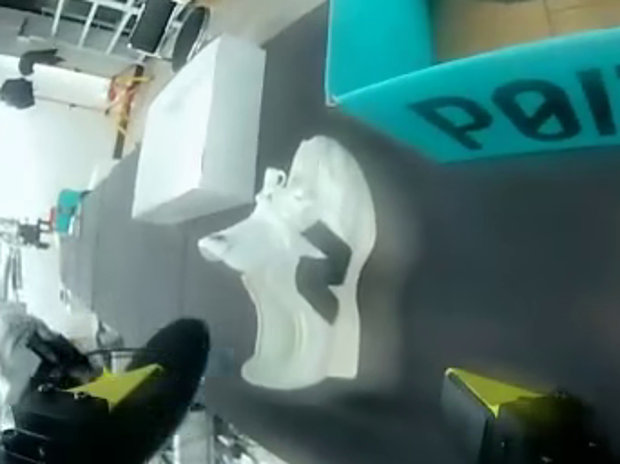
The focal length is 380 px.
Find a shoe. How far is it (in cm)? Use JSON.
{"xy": [298, 254], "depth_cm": 38.5}
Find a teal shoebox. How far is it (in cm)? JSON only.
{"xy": [475, 113], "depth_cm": 23.5}
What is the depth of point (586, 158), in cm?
24.9
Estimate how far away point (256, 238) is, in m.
0.375
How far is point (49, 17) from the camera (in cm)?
363.4
